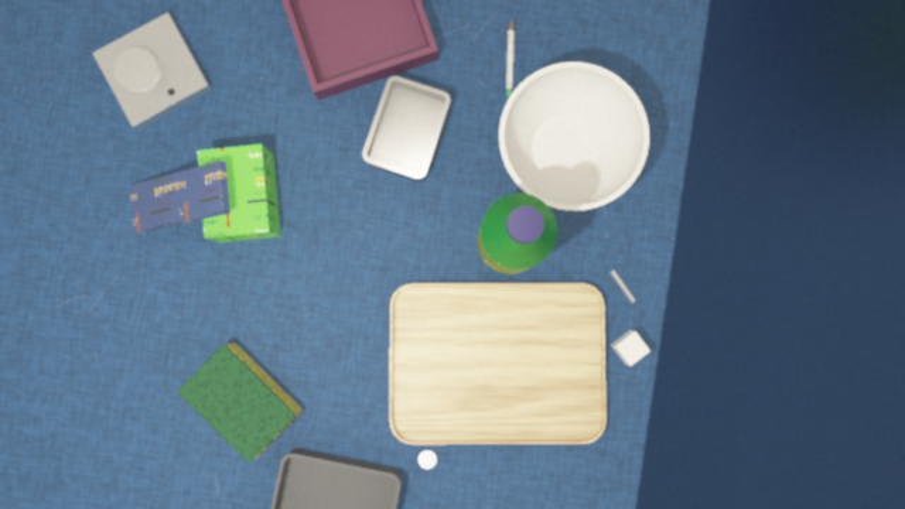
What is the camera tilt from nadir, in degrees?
around 4°
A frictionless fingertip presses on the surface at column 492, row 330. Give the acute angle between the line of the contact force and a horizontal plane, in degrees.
around 90°
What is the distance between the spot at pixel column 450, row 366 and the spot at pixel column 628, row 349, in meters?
around 0.18 m
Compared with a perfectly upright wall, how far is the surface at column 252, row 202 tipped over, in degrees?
around 90°
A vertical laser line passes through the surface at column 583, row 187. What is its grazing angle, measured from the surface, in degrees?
around 42°
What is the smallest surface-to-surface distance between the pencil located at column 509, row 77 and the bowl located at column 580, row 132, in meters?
around 0.03 m
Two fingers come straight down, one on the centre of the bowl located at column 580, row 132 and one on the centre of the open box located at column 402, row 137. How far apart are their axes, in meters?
around 0.17 m
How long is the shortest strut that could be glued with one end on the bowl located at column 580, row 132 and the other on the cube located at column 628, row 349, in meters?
around 0.13 m
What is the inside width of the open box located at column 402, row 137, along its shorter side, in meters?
around 0.06 m
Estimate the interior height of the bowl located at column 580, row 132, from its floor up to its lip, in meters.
around 0.06 m
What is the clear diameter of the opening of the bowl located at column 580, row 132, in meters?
around 0.14 m
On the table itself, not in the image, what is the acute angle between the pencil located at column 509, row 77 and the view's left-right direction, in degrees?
around 88°
